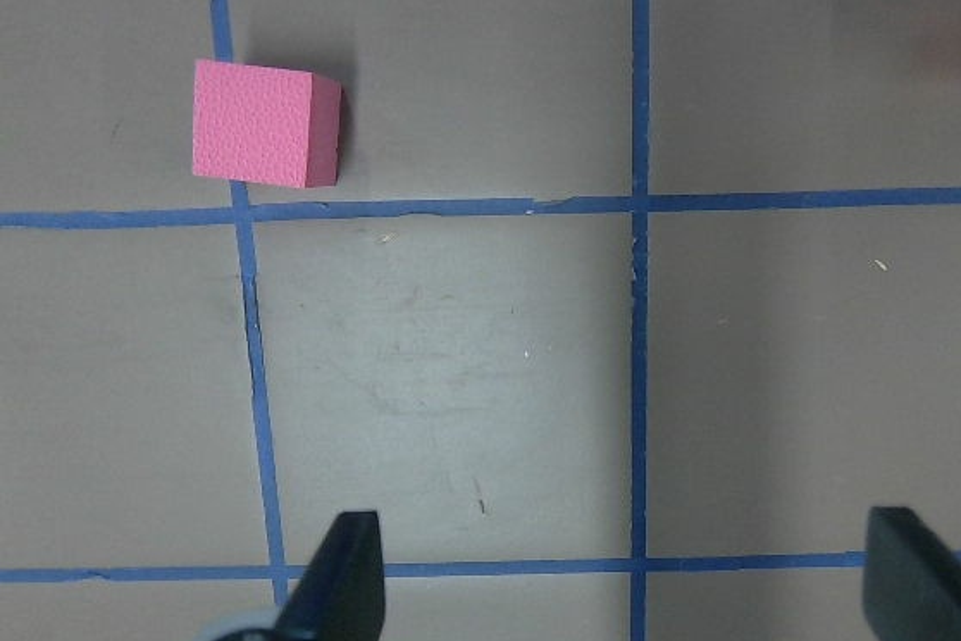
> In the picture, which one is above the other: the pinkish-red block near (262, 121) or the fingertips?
the pinkish-red block near (262, 121)
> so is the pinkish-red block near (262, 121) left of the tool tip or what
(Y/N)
Y
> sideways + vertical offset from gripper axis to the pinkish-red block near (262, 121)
left 6.9 inches, then up 3.5 inches
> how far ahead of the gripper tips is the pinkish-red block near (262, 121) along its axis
11.0 inches
